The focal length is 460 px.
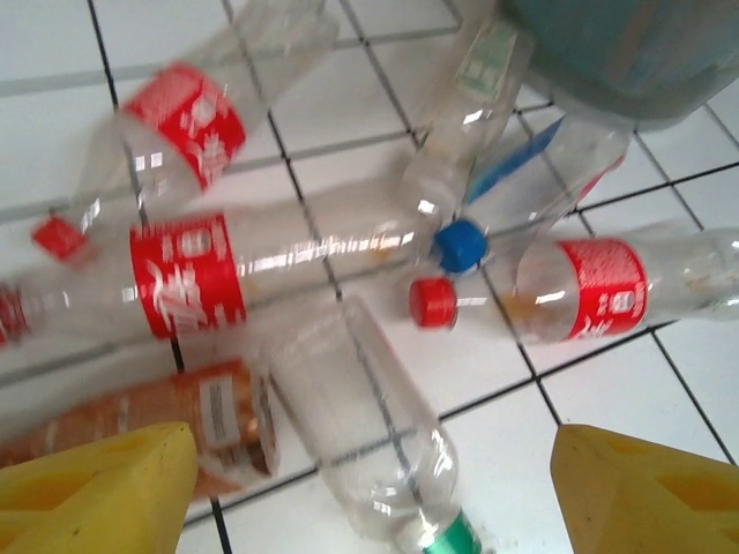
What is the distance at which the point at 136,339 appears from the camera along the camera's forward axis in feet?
0.75

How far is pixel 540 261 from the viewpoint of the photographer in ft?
0.87

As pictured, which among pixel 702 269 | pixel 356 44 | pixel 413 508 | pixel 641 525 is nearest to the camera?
pixel 641 525

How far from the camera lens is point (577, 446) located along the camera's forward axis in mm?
83

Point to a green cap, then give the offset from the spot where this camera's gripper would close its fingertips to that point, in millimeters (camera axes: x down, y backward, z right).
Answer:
(454, 538), offset (81, -108, 37)

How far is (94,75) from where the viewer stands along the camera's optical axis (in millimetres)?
322

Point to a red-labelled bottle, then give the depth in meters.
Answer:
[185,283], 0.214 meters

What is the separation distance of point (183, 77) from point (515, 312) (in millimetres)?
248

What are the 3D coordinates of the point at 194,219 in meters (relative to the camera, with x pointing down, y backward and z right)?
(-0.030, -0.228, -0.087)

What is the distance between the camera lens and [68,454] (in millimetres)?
76

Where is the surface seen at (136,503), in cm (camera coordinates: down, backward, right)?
(3.6, -7.2, -3.7)

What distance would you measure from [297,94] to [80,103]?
15.0cm

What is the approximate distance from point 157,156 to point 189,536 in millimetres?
201

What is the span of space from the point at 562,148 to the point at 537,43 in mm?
88

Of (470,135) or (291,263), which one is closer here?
(291,263)

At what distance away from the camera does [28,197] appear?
278 mm

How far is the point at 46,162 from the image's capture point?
11.39 inches

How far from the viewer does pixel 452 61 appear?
31.7cm

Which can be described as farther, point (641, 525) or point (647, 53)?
point (647, 53)
